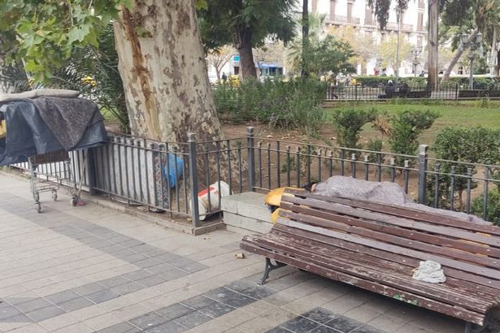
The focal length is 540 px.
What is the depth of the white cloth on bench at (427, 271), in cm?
404.7
